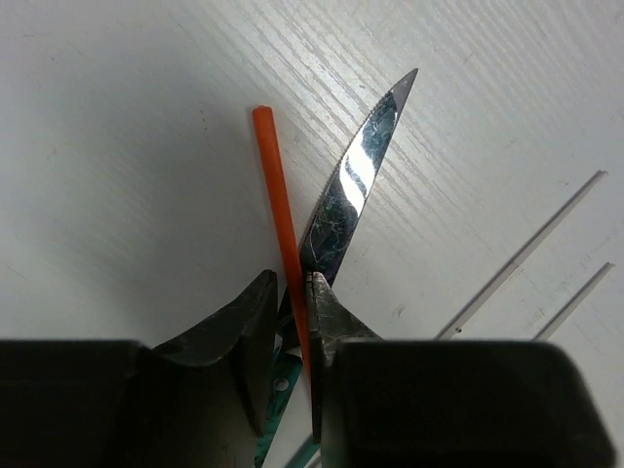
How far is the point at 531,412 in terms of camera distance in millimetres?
30

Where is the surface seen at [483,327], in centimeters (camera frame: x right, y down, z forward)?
(7.9, 4.0, 16.9)

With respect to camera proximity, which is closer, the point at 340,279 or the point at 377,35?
the point at 377,35

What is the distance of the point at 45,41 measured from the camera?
0.392 ft

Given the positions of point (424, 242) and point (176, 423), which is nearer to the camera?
point (176, 423)

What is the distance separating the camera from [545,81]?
139 mm

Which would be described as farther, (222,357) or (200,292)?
(200,292)

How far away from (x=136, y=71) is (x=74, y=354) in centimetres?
11.7

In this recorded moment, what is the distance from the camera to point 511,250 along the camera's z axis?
0.519ft

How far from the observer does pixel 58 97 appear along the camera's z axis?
0.12 metres

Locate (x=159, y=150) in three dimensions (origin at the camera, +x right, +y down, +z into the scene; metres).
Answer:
(-0.051, -0.030, 0.133)

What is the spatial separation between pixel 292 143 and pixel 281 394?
103 mm

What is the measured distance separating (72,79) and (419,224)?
0.435 feet

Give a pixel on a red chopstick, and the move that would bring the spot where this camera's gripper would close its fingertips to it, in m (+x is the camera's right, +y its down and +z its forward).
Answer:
(279,195), offset (-0.004, -0.032, -0.011)

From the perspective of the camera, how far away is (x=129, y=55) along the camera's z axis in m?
0.12

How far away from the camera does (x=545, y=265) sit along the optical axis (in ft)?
0.53

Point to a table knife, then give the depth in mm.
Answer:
(352,185), 143 mm

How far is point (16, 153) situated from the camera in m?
0.13

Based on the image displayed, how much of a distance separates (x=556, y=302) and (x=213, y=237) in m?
0.15
